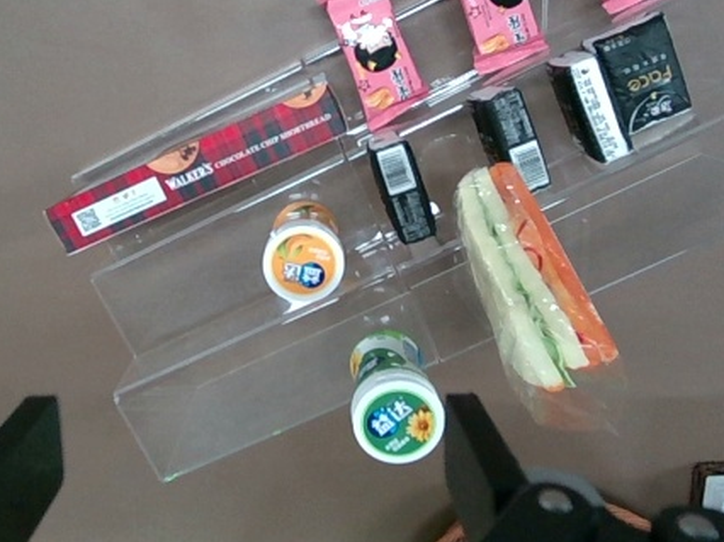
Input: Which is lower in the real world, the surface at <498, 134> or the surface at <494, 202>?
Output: surface at <498, 134>
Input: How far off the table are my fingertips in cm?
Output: 44.9
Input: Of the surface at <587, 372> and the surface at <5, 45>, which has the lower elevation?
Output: surface at <5, 45>
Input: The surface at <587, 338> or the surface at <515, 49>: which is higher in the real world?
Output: surface at <587, 338>
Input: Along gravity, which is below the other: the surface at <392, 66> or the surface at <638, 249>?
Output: surface at <638, 249>
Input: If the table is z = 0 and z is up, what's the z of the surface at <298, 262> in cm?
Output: 17.1
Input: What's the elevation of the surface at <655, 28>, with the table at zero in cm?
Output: 12.0
